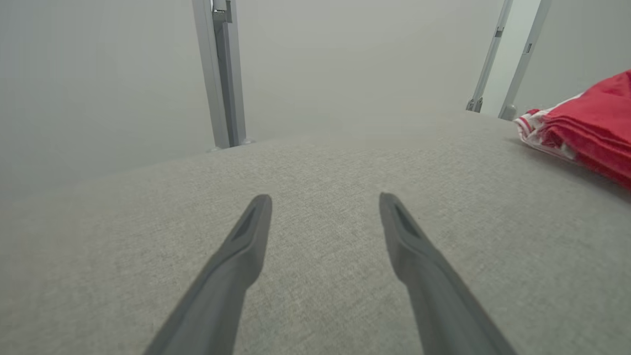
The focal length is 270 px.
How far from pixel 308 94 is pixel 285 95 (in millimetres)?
57

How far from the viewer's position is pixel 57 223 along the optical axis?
17.3 centimetres

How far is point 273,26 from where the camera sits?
0.507 metres

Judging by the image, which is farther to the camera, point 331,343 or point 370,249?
point 370,249

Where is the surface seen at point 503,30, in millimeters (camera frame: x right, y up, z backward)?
(655, 513, -879)

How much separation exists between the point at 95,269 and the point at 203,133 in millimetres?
424

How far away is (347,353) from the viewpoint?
0.106 metres

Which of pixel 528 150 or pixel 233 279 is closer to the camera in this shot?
pixel 233 279

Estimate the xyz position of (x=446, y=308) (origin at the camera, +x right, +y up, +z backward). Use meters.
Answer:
(0.030, -0.029, -0.061)

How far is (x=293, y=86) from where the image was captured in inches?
23.26

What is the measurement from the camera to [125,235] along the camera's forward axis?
0.531 ft

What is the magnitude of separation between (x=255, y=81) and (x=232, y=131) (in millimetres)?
114

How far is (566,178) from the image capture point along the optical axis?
0.237 metres

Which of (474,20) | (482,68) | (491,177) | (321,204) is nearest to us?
(321,204)

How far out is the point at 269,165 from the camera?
0.802 ft

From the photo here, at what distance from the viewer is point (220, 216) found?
0.583 feet

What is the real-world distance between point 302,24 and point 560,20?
2.901ft

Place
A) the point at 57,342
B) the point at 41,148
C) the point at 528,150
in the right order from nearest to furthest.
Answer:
the point at 57,342 → the point at 528,150 → the point at 41,148

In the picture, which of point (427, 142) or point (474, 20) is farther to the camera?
point (474, 20)

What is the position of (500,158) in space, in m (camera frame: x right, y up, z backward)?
(0.190, 0.019, -0.269)

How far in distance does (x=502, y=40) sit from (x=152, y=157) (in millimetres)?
1120

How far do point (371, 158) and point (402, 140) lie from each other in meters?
0.073

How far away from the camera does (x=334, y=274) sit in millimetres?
137
